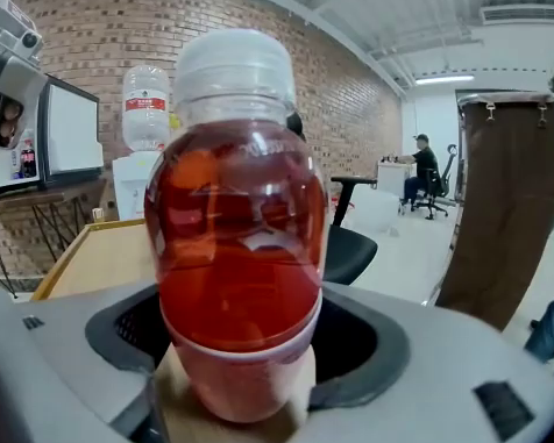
(1) Give me the range from the camera to pixel (211,213).
Options: 11.7 cm | 5.8 cm
Solution: 5.8 cm
(2) which one closer to camera, pixel (364,111) or pixel (164,112)?
Options: pixel (364,111) | pixel (164,112)
Solution: pixel (164,112)
(3) Can you tell how far pixel (331,41) is from the camera?
Options: 109.0 cm | 153.9 cm
Solution: 153.9 cm
